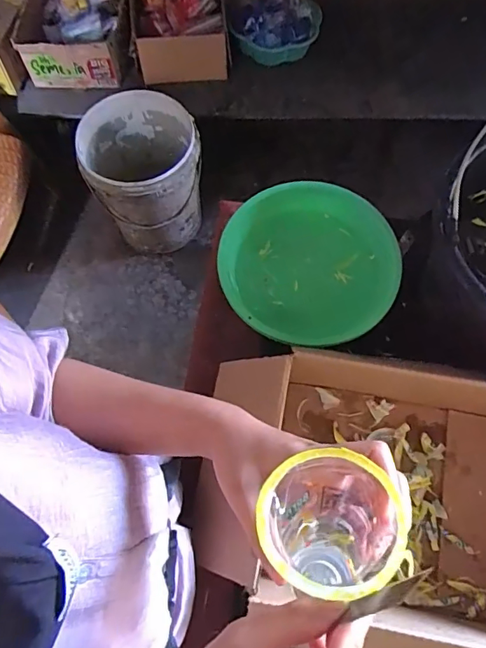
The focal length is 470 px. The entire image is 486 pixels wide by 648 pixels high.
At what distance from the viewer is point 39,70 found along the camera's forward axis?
1.245 meters

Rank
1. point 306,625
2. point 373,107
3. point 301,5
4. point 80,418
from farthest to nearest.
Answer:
1. point 373,107
2. point 301,5
3. point 80,418
4. point 306,625

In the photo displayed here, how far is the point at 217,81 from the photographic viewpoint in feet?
4.220

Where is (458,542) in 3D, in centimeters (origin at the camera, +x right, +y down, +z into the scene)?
(25.6, 25.9, 55.1)

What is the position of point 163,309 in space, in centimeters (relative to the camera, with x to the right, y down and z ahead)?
(-24.3, -4.4, 142.0)

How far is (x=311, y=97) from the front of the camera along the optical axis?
1.327 metres

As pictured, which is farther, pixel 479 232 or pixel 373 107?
pixel 373 107

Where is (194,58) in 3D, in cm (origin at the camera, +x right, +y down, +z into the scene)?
(-13.3, -72.5, 127.4)

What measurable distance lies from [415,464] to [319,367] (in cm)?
16.9

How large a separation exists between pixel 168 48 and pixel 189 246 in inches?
21.10

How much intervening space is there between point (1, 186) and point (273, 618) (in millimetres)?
1249

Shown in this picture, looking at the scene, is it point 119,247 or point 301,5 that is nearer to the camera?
point 301,5

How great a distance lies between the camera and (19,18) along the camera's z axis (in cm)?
123.3

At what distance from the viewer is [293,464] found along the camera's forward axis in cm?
25.6

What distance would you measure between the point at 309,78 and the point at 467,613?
51.67 inches

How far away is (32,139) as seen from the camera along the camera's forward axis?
4.388 ft

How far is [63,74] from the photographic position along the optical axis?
4.100 ft

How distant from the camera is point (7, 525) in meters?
0.211

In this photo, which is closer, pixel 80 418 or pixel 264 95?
pixel 80 418

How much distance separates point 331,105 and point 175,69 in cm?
45.8

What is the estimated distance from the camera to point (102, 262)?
143.9 centimetres

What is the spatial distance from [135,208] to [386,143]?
30.78 inches

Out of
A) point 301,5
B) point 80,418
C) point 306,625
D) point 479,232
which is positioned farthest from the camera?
point 301,5
